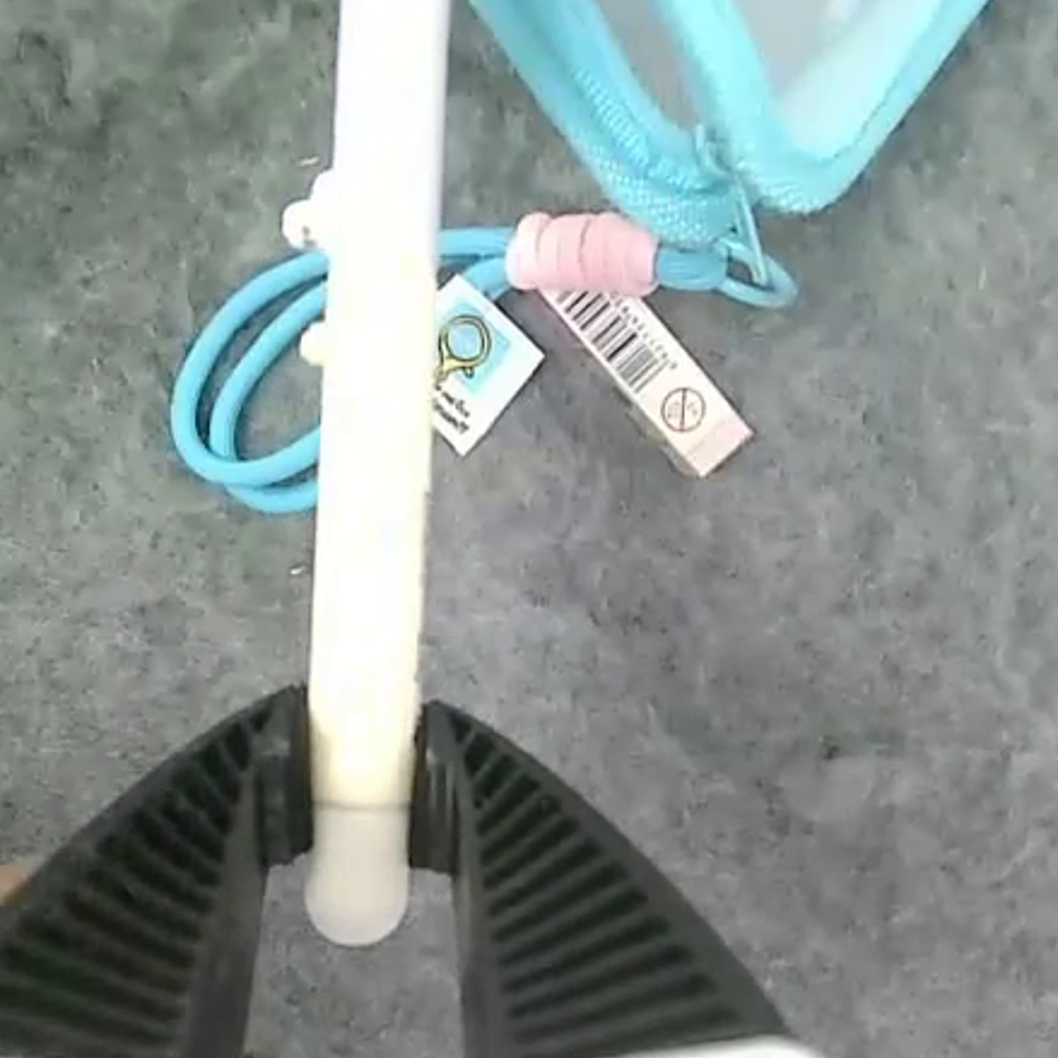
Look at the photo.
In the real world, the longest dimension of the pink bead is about 0.03 metres.
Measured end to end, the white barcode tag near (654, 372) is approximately 0.05 metres.
